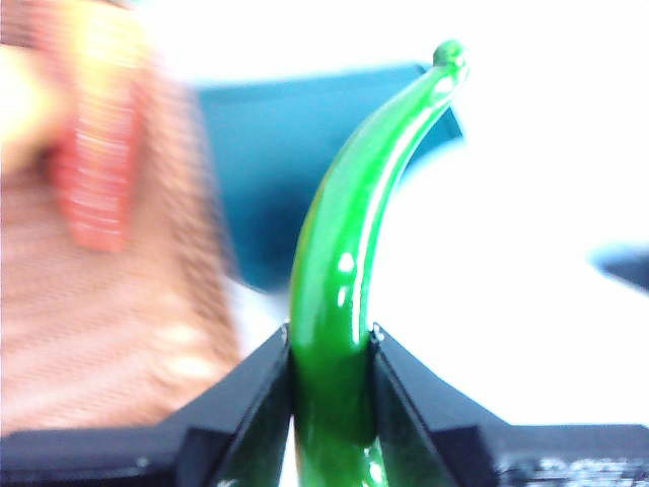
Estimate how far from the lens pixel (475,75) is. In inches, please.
19.5
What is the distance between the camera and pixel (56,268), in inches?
10.7
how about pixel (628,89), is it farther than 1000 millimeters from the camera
Nope
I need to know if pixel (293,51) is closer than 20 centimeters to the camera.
Nope
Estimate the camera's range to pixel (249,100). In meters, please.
0.365
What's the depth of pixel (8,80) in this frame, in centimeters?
24.2
